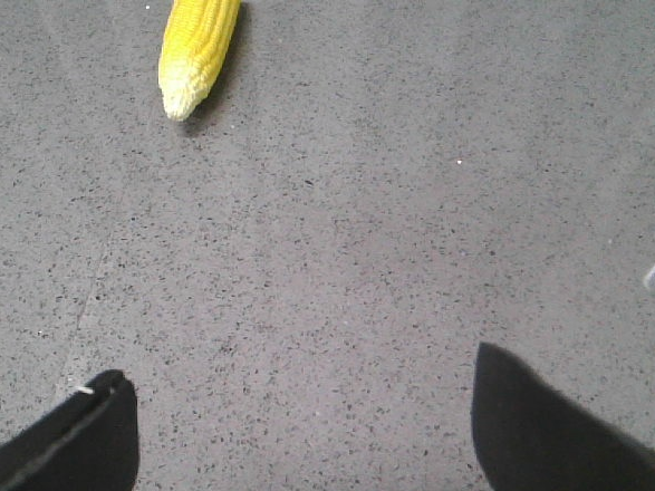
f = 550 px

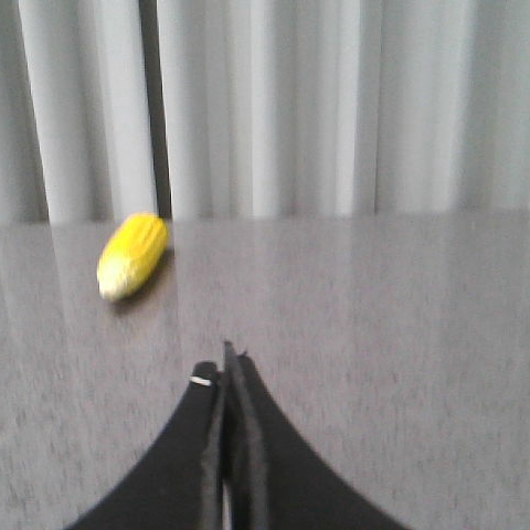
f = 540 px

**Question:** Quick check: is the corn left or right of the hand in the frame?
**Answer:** left

